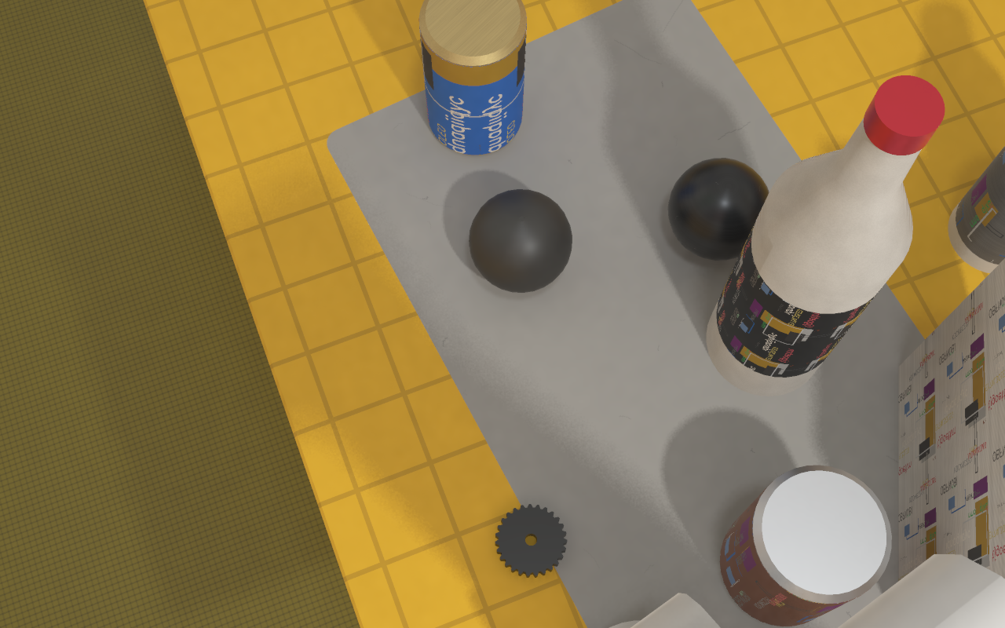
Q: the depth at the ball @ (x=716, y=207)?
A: 77.5 centimeters
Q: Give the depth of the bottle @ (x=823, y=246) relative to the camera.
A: 60.9 centimeters
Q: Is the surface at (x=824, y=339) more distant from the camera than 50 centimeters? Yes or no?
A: Yes
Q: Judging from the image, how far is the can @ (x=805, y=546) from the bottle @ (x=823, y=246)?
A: 16.2 centimeters
